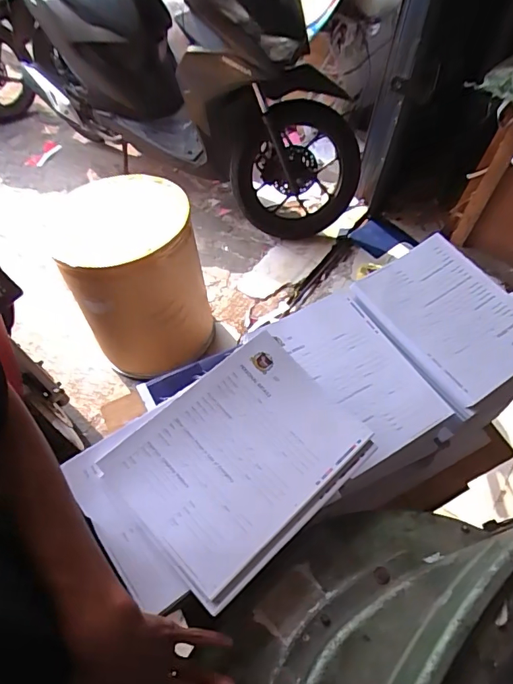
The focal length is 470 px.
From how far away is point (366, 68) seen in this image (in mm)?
2095

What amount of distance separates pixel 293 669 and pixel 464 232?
181.5 centimetres

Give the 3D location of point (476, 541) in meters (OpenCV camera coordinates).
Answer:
(0.248, 0.225, 0.513)

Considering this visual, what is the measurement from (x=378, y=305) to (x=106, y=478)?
0.467 meters

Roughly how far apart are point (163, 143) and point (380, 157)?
2.865 feet

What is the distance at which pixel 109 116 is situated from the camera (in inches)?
81.57

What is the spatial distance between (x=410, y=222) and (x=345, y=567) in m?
1.825

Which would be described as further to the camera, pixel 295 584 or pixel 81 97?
pixel 81 97

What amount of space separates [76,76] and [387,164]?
4.820 feet

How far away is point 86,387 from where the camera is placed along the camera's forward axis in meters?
1.646

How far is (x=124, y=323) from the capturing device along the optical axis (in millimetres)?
1392

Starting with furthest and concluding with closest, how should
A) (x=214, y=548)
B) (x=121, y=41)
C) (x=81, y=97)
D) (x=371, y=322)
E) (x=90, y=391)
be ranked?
(x=81, y=97), (x=121, y=41), (x=90, y=391), (x=371, y=322), (x=214, y=548)

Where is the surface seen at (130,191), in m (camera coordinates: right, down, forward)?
(-0.416, -0.492, 1.589)

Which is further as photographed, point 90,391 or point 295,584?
point 90,391

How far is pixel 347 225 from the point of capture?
2181 mm

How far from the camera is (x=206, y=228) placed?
2121mm

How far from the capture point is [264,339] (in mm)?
579

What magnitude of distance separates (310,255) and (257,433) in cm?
155.0

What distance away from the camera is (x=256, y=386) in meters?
0.551

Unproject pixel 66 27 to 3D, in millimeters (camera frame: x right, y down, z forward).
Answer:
(-779, -1286, 2034)

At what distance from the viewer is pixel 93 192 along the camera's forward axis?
1.713 meters

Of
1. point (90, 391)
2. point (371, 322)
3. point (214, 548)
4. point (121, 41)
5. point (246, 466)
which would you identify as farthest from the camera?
point (121, 41)
